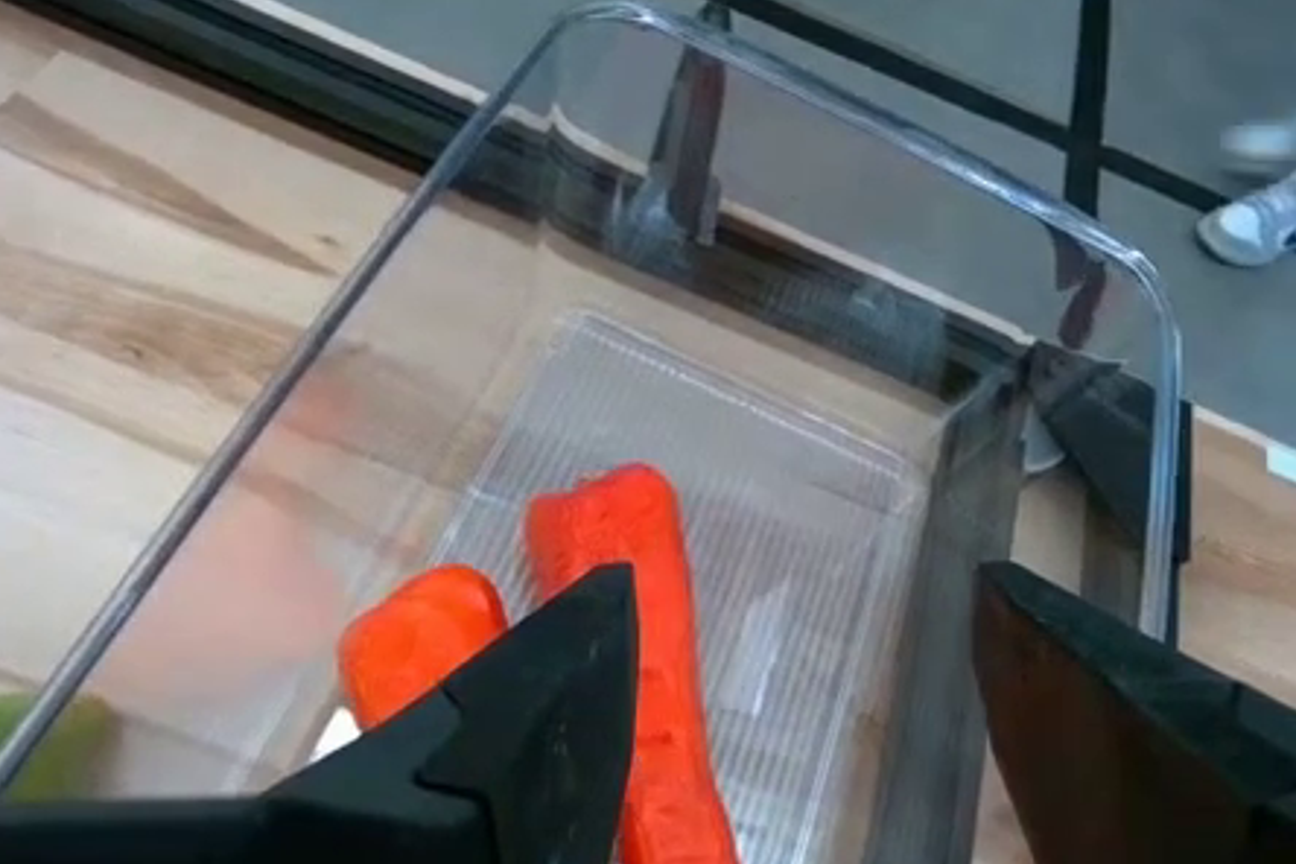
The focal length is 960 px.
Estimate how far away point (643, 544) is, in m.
0.226
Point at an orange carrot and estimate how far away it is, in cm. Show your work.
Position in the image: (418, 634)
Edge pixels: (345, 691), (489, 582)
Apparent size = √((489 - 345)² + (691 - 582)²) = 181 px
True size ≈ 3.6 cm
Depth = focal length × true size / apparent size = 960 × 3.6 / 181 = 19.1 cm
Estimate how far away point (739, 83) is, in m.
0.221
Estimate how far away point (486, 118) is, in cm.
18.3
